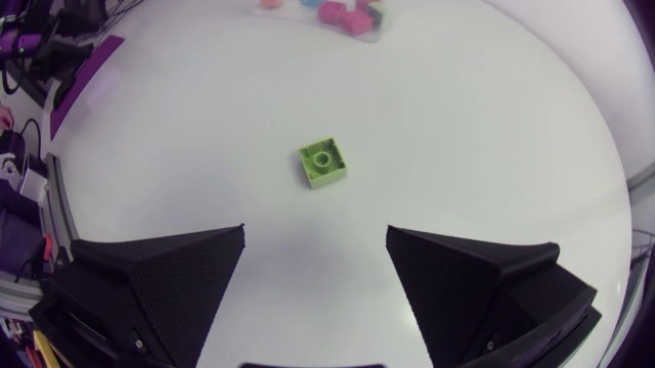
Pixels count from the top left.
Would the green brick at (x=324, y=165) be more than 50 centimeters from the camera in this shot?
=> Nope
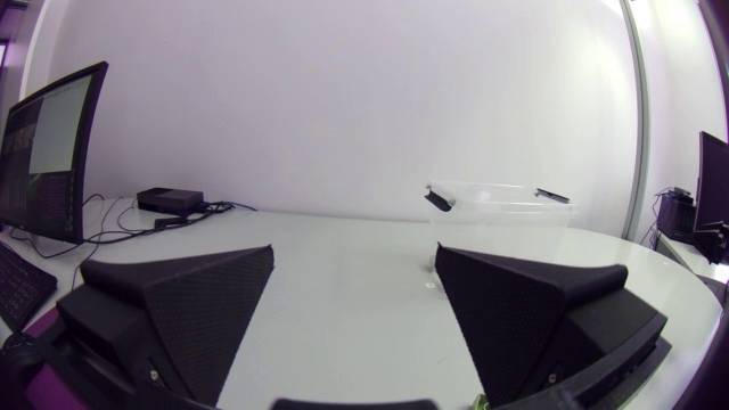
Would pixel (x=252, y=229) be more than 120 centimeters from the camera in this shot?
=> Nope
